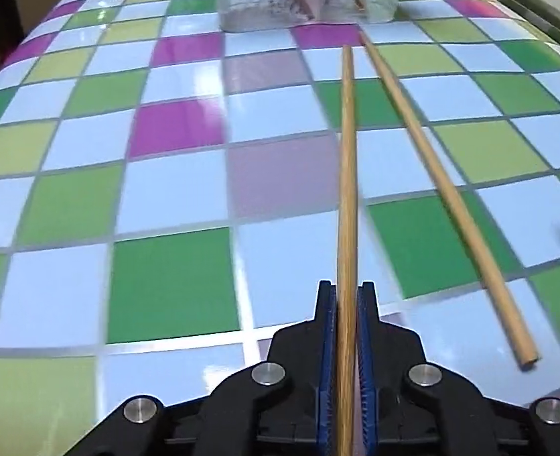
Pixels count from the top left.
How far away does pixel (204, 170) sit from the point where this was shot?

About 0.179 m.

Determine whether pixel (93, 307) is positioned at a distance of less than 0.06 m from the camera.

No.

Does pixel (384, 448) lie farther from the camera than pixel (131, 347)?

No.

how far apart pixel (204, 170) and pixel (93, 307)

About 0.077 m.

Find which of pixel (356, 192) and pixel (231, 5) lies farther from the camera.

My answer is pixel (231, 5).

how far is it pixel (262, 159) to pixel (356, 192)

~0.046 m

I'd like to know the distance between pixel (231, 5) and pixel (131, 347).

My estimate is 0.242 m.

